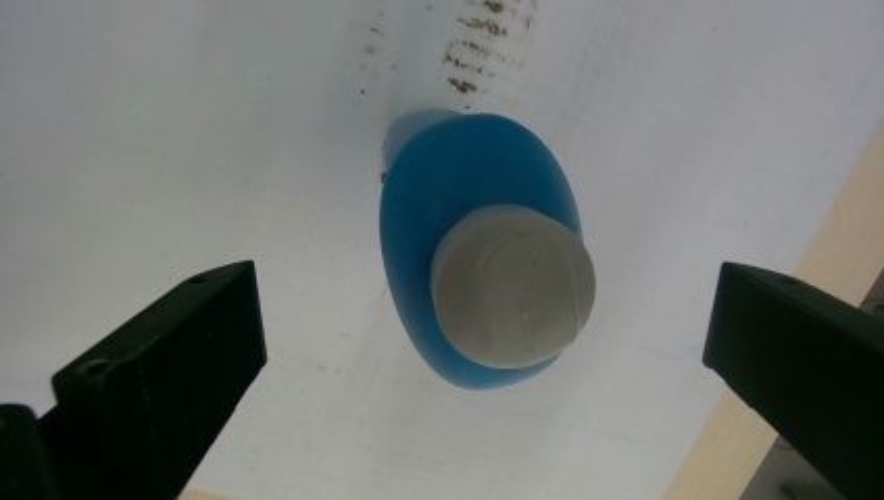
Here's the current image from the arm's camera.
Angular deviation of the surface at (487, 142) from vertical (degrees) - 44 degrees
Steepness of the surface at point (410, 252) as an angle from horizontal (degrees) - 53 degrees
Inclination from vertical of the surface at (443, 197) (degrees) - 48 degrees
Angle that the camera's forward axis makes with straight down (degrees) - 17 degrees
